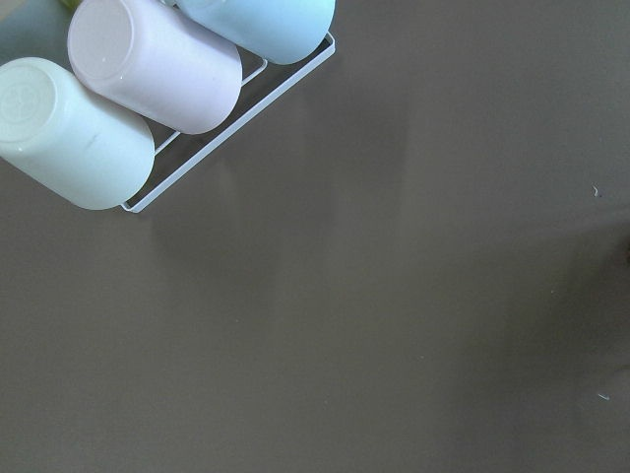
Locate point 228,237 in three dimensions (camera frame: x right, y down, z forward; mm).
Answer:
(-74, -1, 392)

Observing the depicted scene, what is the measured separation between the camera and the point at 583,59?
0.383m

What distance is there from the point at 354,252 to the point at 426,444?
165 millimetres

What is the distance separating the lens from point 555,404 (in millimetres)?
365

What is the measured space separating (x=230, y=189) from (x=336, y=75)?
0.134 metres

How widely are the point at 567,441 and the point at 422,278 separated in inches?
6.73

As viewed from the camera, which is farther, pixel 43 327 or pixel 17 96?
pixel 43 327

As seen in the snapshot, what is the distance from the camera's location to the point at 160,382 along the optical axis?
387 mm

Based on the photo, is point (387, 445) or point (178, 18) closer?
point (178, 18)

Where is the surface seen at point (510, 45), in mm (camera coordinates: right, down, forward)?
(165, -164, 388)

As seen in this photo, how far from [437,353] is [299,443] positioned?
0.443ft

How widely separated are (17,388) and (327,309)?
27.7 centimetres

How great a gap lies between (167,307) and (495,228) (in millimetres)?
283

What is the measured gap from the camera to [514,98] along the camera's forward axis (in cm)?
38.5

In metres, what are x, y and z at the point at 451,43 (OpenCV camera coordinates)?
(0.116, -0.167, 0.392)

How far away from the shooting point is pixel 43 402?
0.392 metres

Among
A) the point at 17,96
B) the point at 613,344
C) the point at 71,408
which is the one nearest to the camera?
the point at 17,96

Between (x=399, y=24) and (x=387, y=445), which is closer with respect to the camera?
(x=387, y=445)

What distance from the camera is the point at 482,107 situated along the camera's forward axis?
1.266 ft

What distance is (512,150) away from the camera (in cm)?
38.2

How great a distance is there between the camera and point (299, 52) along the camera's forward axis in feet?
1.008

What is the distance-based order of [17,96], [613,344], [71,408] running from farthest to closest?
[71,408]
[613,344]
[17,96]

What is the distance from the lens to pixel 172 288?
0.392 metres
